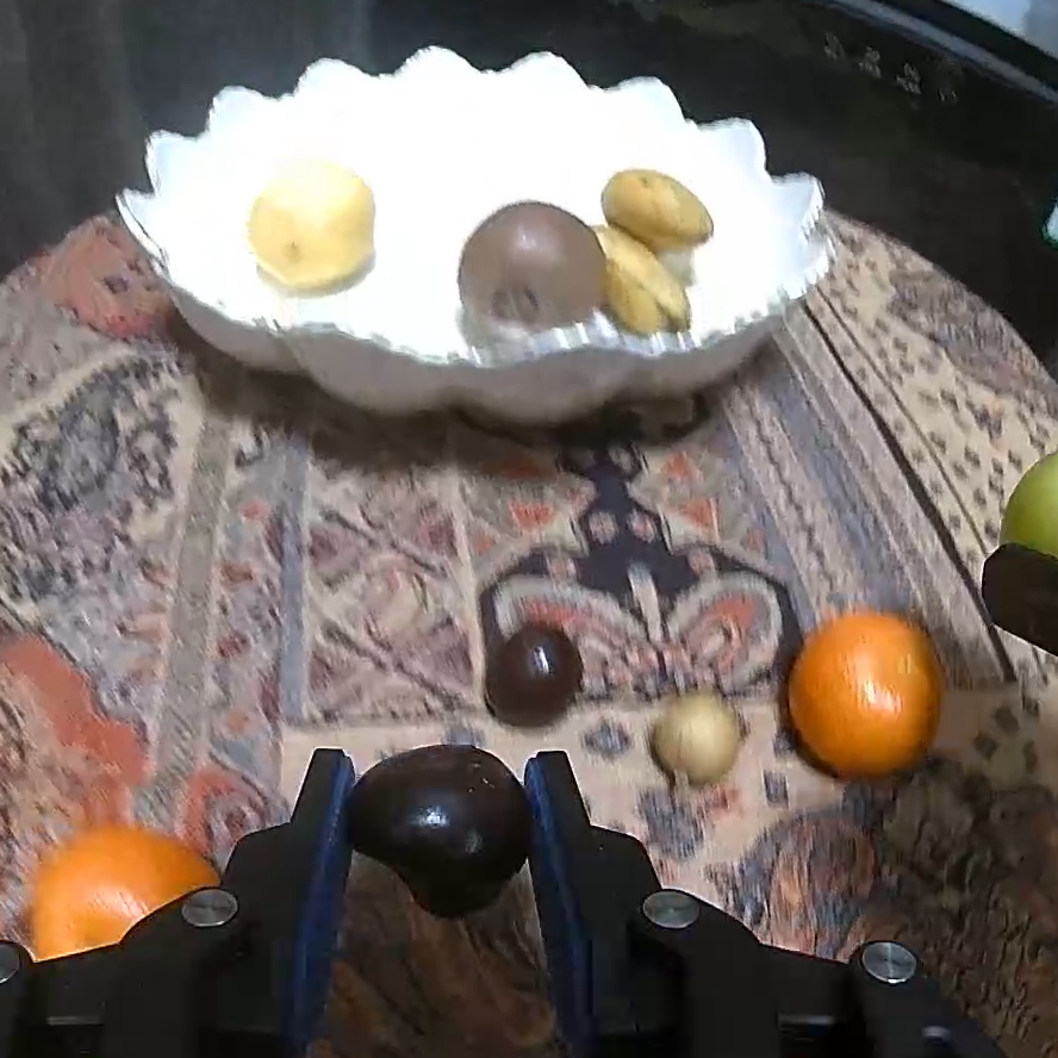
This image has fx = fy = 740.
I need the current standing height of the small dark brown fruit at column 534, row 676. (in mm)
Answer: Approximately 19mm.
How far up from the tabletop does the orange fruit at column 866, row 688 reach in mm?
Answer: Approximately 33mm.
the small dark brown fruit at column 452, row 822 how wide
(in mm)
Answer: Approximately 26mm.
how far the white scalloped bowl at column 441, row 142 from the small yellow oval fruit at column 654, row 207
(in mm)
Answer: Approximately 139mm.
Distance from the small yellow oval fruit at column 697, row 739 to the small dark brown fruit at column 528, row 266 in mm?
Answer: Approximately 166mm.
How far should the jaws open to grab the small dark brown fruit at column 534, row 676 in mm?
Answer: Approximately 24mm.
